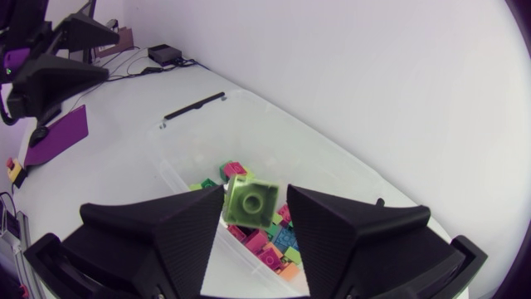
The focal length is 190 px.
**Would the magenta brick at pixel column 268, row 257 need a longer hook than the green brick at pixel column 251, row 193 to pull it in to the camera?**
Yes

**If pixel rows were numbered from the bottom of the photo upward, which of the magenta brick at pixel column 268, row 257 or the green brick at pixel column 251, row 193 would sit on a lower-numbered row?**
The magenta brick

**Suppose scene points in front of the lens get negative z values. Which object's z is the minimum of the two, the green brick at pixel column 251, row 193 or the magenta brick at pixel column 268, row 257?**
The magenta brick

